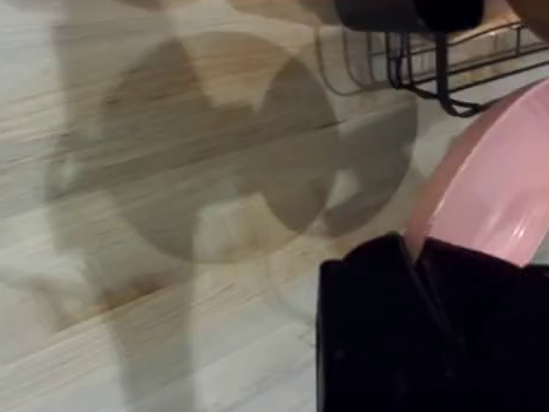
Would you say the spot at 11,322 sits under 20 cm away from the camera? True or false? False
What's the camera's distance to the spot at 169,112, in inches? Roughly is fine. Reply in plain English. The spot at 169,112 is at a depth of 12 in.
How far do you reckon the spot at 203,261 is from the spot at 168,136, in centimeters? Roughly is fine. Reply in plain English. A string stretched from the spot at 203,261 to the spot at 168,136 would measure 11 cm.
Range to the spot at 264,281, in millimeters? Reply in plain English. Along the camera's viewing axis, the spot at 264,281 is 390 mm out.
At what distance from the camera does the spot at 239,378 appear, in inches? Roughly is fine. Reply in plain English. Relative to the camera, the spot at 239,378 sits at a depth of 16 in.
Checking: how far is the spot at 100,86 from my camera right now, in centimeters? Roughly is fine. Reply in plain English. The spot at 100,86 sits 28 cm from the camera.
